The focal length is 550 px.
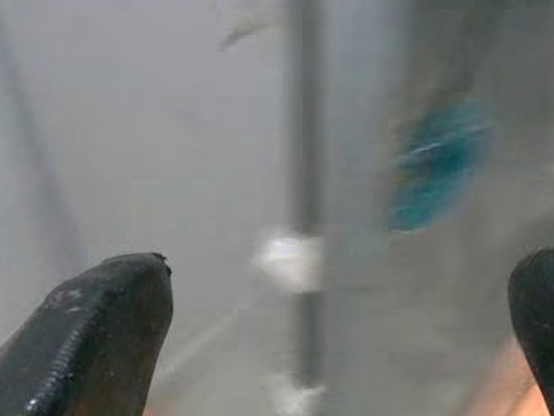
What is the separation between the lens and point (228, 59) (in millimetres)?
254

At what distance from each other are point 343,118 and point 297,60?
0.107 ft

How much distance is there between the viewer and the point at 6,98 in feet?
1.943

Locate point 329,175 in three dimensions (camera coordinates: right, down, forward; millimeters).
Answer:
(25, -15, 256)

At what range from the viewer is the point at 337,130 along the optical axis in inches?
9.70

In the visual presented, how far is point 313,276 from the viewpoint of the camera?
0.935ft

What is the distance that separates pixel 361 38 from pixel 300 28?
0.026 metres

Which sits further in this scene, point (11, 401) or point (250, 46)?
point (250, 46)

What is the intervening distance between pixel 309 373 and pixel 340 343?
3.1 cm

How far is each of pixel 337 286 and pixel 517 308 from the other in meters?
0.196

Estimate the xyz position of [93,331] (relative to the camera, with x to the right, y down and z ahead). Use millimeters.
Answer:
(-23, 16, 69)

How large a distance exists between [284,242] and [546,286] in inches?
8.08

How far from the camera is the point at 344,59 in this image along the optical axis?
229 mm

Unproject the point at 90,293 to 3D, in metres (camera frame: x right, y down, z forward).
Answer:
(-0.026, 0.012, 0.076)

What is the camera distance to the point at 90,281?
3.14 inches

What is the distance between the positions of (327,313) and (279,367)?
2.94 inches

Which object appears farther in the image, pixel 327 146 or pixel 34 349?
pixel 327 146

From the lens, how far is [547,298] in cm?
8.6

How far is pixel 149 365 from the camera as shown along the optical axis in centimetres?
9.2

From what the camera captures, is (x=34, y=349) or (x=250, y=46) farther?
(x=250, y=46)

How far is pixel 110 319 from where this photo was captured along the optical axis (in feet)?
0.239
